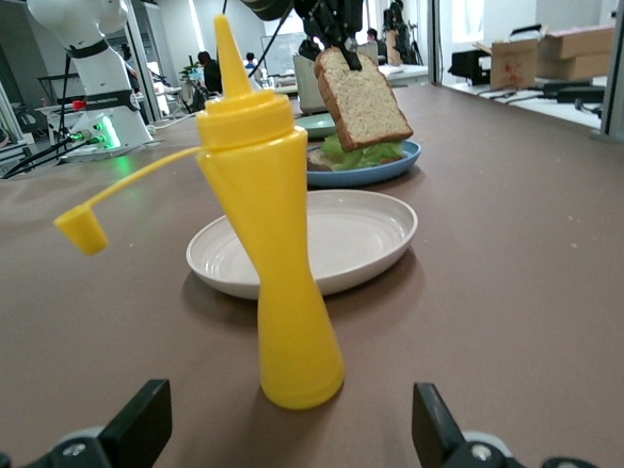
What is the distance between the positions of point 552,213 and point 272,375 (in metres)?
0.312

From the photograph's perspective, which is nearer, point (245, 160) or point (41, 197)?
point (245, 160)

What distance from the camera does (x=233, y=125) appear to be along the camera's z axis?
0.475 feet

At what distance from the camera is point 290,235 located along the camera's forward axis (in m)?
0.163

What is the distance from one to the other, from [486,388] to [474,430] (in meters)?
0.027

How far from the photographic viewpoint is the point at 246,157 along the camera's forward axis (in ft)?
0.482

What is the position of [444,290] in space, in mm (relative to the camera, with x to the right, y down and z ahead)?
(91, 39, 282)

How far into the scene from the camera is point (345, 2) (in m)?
0.552

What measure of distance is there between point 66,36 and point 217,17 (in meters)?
1.055

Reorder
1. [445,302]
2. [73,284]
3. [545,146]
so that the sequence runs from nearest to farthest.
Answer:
[445,302]
[73,284]
[545,146]

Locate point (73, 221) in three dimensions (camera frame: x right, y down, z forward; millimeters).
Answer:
(-91, -5, 158)

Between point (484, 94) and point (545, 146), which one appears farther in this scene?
point (484, 94)

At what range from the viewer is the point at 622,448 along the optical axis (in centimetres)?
15.9

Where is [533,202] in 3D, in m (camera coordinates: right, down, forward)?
(0.222, -0.032, 0.406)

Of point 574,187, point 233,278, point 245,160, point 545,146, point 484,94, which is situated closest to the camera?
point 245,160

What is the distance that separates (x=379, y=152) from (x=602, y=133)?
0.334m

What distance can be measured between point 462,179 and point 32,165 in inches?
37.49

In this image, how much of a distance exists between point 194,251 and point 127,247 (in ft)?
0.474

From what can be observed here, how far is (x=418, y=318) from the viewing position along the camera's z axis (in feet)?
0.845

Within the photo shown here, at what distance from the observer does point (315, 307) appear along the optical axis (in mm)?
181

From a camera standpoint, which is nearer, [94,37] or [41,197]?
[41,197]

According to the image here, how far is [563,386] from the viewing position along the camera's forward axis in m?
0.191

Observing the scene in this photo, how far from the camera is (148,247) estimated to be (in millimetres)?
437
